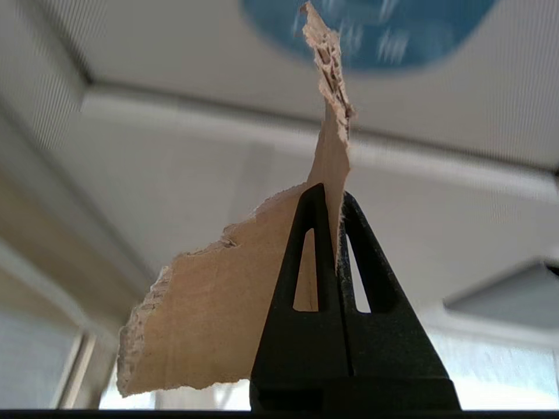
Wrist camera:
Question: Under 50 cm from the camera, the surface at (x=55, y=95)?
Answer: yes

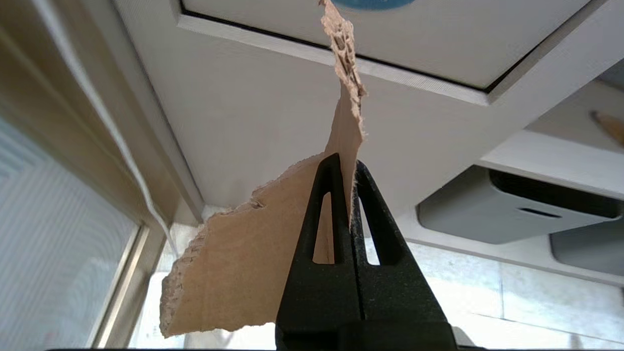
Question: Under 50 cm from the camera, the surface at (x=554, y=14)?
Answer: yes

